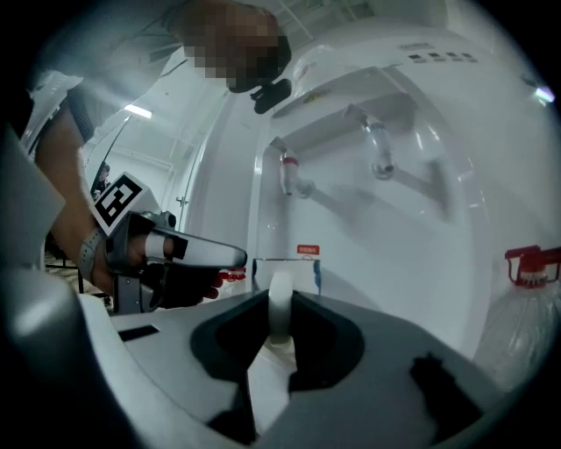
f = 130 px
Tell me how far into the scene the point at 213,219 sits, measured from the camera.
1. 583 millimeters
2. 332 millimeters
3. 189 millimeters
1.
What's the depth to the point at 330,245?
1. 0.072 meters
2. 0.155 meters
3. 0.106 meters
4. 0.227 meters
2.
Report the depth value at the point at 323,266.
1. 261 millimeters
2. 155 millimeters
2.
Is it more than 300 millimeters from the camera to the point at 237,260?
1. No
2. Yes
1.
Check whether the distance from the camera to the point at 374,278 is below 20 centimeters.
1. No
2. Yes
2.
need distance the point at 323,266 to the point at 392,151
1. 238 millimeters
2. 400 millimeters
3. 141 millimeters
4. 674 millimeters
3.
